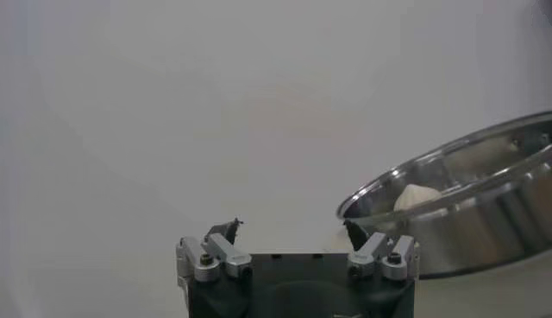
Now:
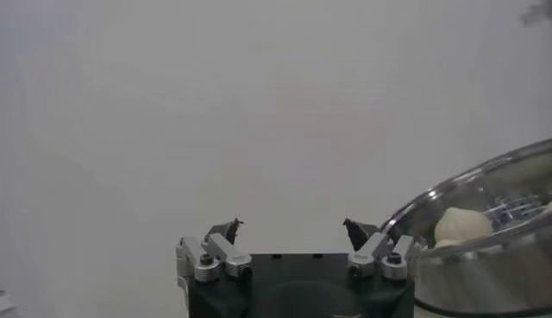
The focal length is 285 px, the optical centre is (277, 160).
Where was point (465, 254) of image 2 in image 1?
[414, 217]
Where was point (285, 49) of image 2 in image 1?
[265, 25]
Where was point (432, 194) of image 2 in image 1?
[395, 173]
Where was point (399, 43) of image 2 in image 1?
[378, 30]
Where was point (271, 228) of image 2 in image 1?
[240, 204]
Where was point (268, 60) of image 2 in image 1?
[247, 35]
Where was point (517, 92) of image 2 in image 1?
[484, 87]
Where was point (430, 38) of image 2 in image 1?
[408, 28]
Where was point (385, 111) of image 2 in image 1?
[359, 96]
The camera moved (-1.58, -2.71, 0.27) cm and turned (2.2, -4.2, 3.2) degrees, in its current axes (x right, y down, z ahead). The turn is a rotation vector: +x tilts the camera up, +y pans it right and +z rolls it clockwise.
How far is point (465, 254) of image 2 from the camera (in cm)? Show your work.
Same point in image 1: (414, 217)
Lens distortion: small
Corrected for the turn = (414, 217) rotated by (-2.2, 4.2, -3.2) degrees = (445, 222)
Shift in y = 222 - 254 = -32 px
Pixels from centre = 222 - 160 = 62 px
Depth = (focal length * move down - pixels from centre * move ahead) / shift = (285 * (-2.71) - 62 * 0.27) / (-32) = (-772.35 - 16.74) / (-32) = -789.09 / (-32) = 24.7 cm
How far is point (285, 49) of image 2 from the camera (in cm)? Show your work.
Same point in image 1: (265, 25)
Lens distortion: small
Corrected for the turn = (265, 25) rotated by (-2.2, 4.2, -3.2) degrees = (279, 39)
Shift in y = 39 - 49 = -10 px
Pixels from centre = 39 - 160 = -121 px
Depth = (focal length * move down - pixels from centre * move ahead) / shift = (285 * (-2.71) - (-121) * 0.27) / (-10) = (-772.35 - (-32.67)) / (-10) = -739.68 / (-10) = 74.0 cm
